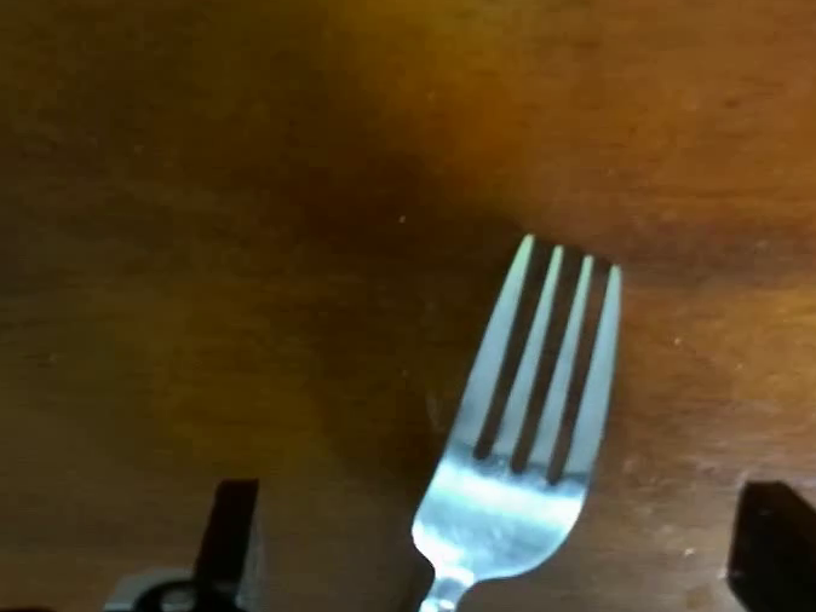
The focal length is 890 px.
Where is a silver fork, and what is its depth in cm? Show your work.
Pixel: (505, 512)
Edges: (441, 455), (581, 508)
Apparent size = √((581 − 441)² + (508 − 455)²) = 150 px
True size ≈ 2.7 cm
Distance = focal length × true size / apparent size = 890 × 2.7 / 150 = 16.0 cm
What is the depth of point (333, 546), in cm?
17.9
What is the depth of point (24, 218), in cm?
16.0
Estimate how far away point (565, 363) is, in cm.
16.0
